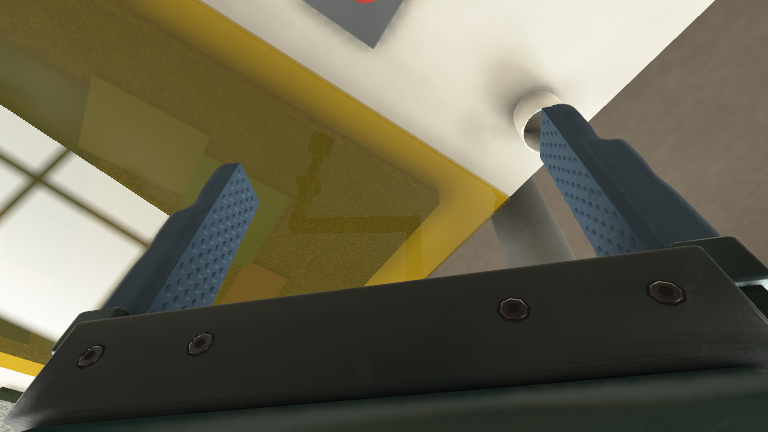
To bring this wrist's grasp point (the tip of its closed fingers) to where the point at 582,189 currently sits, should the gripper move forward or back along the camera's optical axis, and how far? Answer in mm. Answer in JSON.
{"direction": "back", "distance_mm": 44}

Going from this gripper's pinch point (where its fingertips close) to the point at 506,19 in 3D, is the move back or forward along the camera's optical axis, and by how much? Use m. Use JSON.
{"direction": "forward", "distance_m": 0.325}

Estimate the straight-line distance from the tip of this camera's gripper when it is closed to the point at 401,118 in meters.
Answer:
0.420

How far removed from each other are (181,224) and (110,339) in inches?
2.22

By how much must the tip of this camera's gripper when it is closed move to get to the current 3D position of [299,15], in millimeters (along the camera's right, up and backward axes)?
(-103, 219, -328)

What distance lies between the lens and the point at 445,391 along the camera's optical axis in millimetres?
53

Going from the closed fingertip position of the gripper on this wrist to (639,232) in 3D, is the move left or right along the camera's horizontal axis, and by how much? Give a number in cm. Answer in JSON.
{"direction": "right", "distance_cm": 5.2}

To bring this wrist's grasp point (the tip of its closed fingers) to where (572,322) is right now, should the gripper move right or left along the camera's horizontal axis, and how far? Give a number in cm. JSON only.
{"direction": "right", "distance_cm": 2.5}

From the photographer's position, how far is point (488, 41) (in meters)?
0.491

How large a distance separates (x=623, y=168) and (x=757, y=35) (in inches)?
64.39

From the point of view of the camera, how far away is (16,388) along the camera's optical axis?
1026 mm

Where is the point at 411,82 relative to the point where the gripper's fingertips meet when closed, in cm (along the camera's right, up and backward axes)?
(3.5, 15.4, -37.3)

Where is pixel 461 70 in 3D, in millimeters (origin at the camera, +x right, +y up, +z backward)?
(100, 187, -513)

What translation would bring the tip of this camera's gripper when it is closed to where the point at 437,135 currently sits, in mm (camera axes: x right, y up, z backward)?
(75, 93, -418)

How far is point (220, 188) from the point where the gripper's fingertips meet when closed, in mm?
61

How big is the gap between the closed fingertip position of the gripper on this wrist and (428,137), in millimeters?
434

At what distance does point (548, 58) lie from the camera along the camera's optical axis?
1.645 feet

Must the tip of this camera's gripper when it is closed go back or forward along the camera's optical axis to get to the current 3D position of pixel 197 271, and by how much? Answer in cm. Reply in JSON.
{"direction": "back", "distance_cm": 3.4}

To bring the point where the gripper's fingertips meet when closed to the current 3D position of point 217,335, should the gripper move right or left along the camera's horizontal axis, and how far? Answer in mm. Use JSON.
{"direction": "left", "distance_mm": 29}

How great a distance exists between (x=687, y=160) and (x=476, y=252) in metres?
0.853
